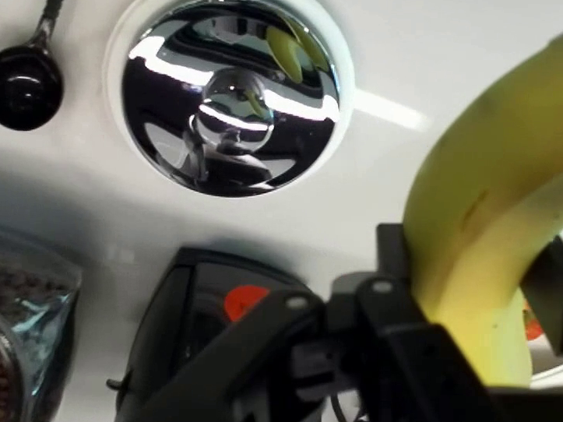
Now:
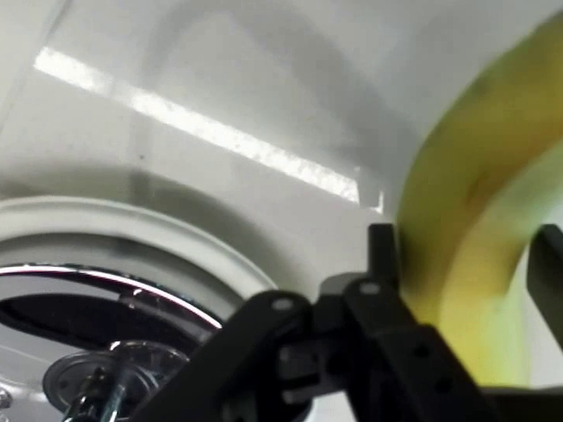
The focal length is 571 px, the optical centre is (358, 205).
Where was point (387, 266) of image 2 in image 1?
on the gripper
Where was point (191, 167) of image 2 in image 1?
out of view
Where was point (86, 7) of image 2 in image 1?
out of view
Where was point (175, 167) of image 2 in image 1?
out of view
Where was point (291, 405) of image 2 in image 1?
on the gripper
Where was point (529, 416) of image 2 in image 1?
on the gripper
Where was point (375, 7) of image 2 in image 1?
out of view
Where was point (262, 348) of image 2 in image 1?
on the gripper
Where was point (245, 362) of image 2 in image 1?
on the gripper
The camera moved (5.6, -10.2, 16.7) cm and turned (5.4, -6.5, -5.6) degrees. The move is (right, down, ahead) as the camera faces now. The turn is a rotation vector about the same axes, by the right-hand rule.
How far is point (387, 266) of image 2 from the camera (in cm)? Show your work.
In image 1: it moves with the camera, so can't triangulate
Depth ≈ 13.9 cm
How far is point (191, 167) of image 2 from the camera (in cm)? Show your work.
In image 1: out of view, so can't triangulate
Depth ≈ 17.1 cm
